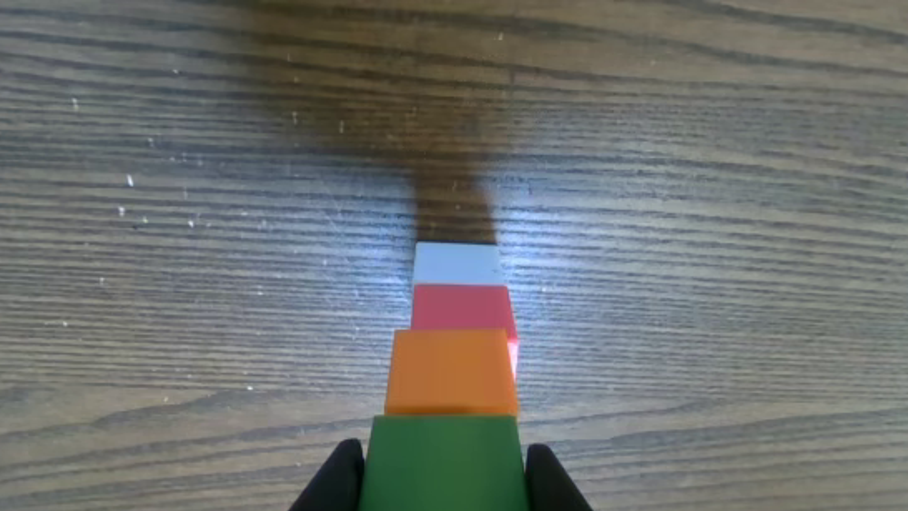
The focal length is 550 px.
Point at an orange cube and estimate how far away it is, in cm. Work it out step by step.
Pixel: (451, 373)
Edges: (390, 371), (511, 372)
Size in the image = √((511 − 390)² + (372 − 371)²) = 121 px
Real size ≈ 2.3 cm
Distance from the camera = focal length × real size / size in the image = 550 × 2.3 / 121 = 10.5 cm
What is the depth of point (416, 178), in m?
0.160
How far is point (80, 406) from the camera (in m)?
0.201
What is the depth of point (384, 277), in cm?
17.6
